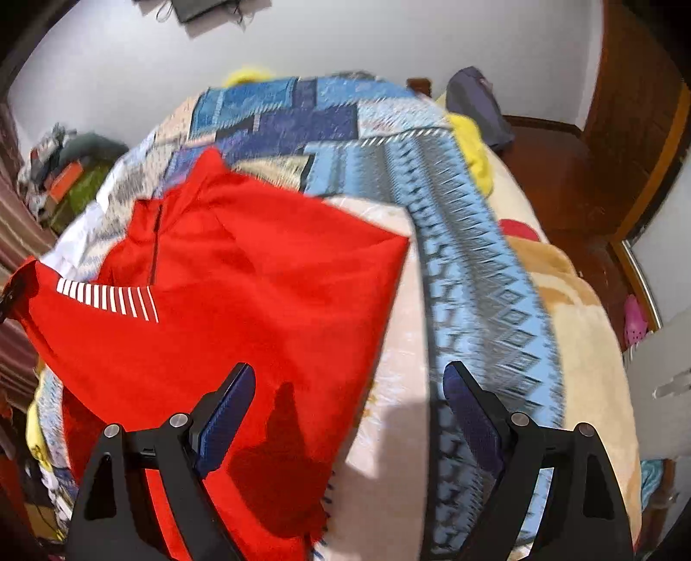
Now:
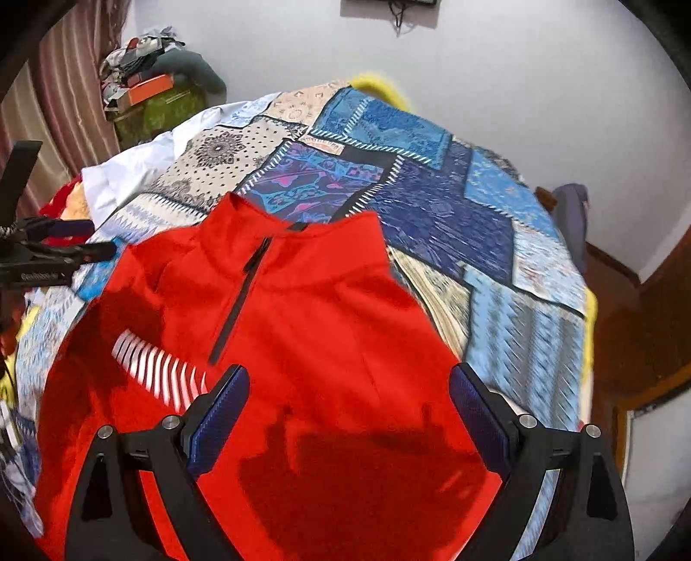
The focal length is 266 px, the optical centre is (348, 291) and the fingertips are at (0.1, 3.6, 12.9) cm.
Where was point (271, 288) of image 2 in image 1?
[167, 228]
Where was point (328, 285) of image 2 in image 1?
[193, 200]
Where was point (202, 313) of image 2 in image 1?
[140, 276]
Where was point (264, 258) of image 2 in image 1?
[161, 216]
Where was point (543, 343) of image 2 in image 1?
[401, 158]
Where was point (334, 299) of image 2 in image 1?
[199, 205]
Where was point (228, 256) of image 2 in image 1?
[145, 232]
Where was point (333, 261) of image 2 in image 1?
[194, 187]
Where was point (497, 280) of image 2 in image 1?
[341, 141]
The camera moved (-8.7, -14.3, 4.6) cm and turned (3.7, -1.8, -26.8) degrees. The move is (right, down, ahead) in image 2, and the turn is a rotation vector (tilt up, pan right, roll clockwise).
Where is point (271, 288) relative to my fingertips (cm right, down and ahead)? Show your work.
Match in image 1: (167, 228)
Lens distortion: too large to triangulate
Estimated depth: about 22.2 cm
Right of the camera: about -6.7 cm
Down from the camera: about -0.2 cm
From the fingertips = (right, down, depth) - fingertips = (-6.7, -0.2, 22.2) - (0.1, 3.6, 12.9) = (-6.8, -3.8, 9.3) cm
Is that point where the fingertips would close? no
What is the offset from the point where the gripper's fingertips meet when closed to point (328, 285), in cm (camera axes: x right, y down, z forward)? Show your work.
Match in image 1: (193, 200)
Lens distortion: too large to triangulate
Estimated depth: about 21.0 cm
Right of the camera = (x - centre x) * depth / focal length = (328 - 348) * 21.0 / 266 = -1.6 cm
Down from the camera = (y - centre y) * depth / focal length = (285 - 291) * 21.0 / 266 = -0.5 cm
From the fingertips = (right, down, depth) - fingertips = (-1.6, -0.5, 21.0) - (0.1, 3.6, 12.9) = (-1.7, -4.1, 8.1) cm
Is that point where the fingertips would close? no
